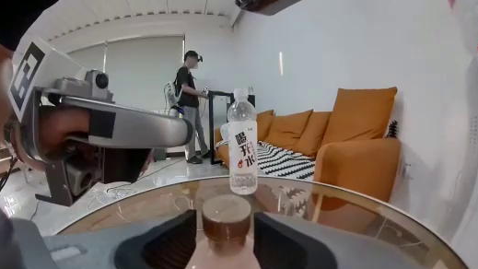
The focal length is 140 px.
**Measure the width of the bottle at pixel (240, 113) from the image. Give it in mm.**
~58 millimeters.

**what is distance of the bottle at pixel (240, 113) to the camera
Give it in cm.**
~28.4 centimeters.

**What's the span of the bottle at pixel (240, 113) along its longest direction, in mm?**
~236 millimeters.

